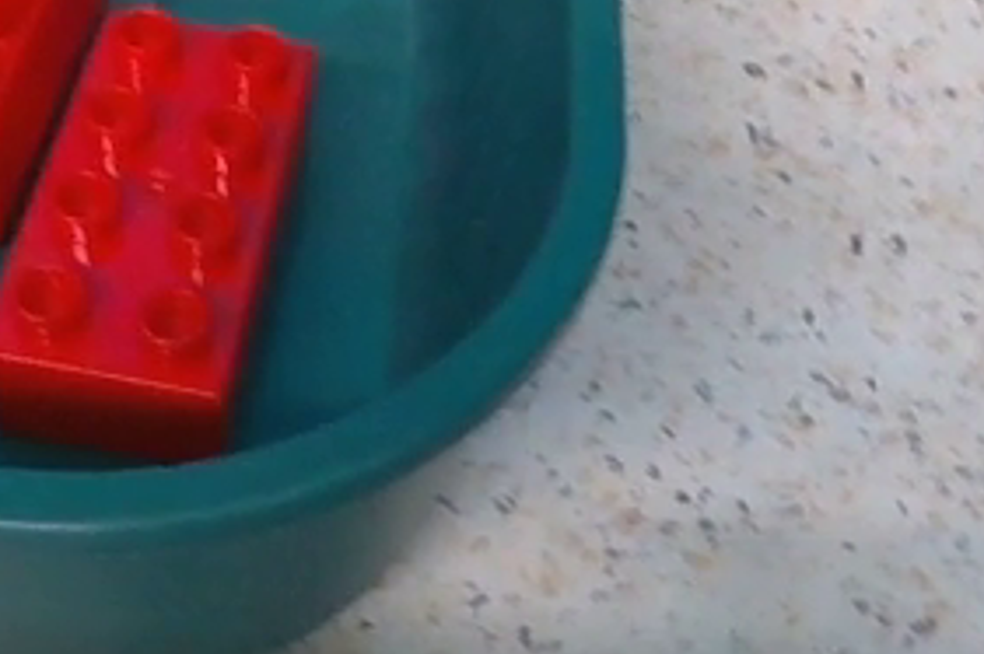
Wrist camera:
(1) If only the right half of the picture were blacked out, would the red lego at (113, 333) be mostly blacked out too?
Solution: No
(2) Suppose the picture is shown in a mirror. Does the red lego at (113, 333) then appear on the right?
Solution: Yes
